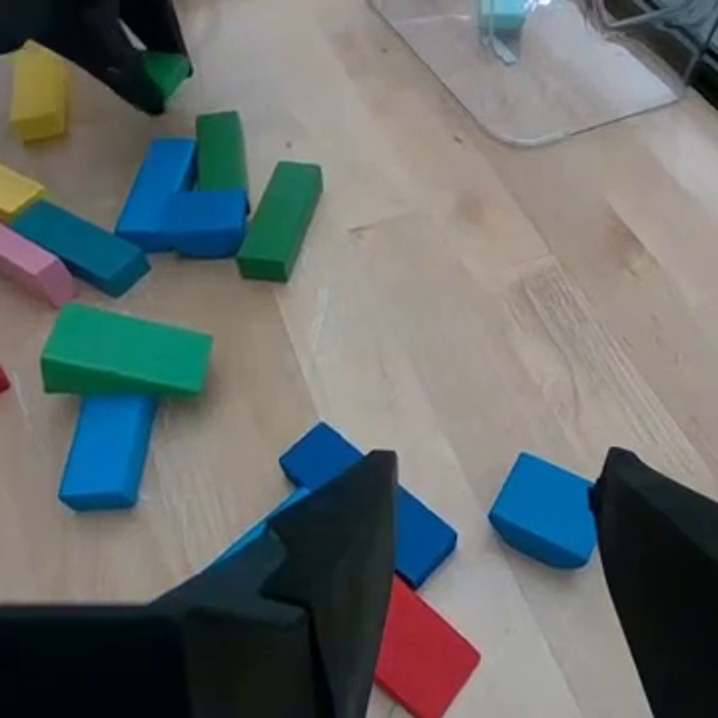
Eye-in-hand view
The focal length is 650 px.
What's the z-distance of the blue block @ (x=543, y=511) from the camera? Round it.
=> approx. 23 cm
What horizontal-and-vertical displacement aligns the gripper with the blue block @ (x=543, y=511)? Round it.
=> right 3 cm and down 8 cm
